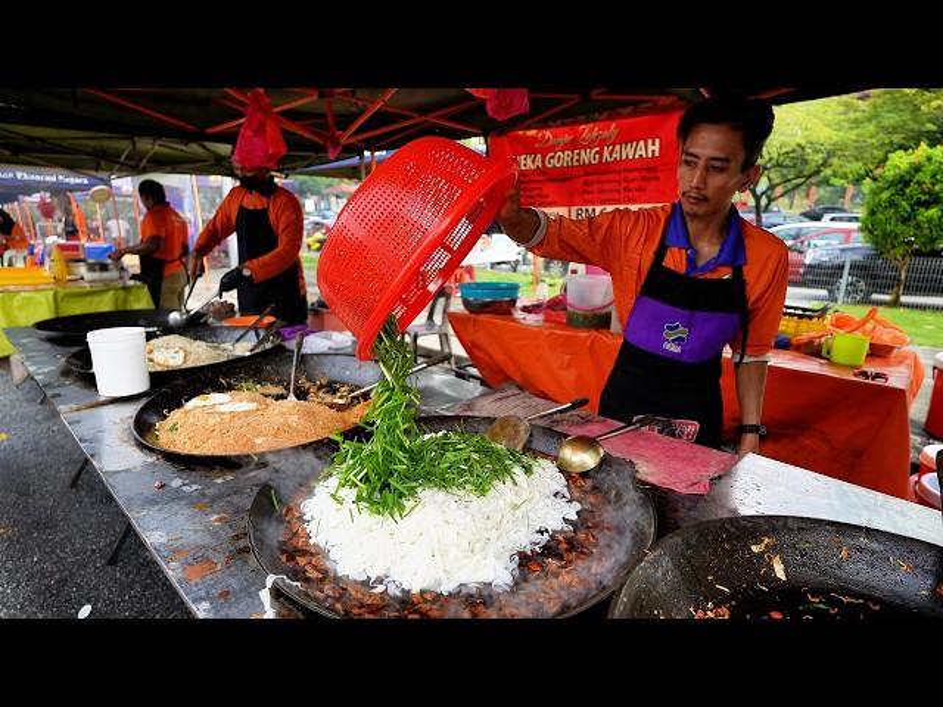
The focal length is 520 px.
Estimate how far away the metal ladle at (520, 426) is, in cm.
185.6
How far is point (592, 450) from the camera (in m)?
1.69
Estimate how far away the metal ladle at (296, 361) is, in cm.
259.0
